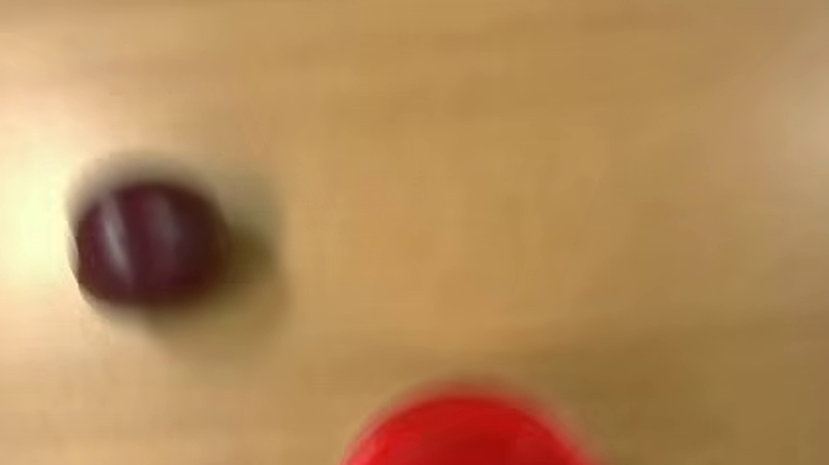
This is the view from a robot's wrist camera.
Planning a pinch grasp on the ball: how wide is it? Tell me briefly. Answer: The ball: about 4.8 cm.
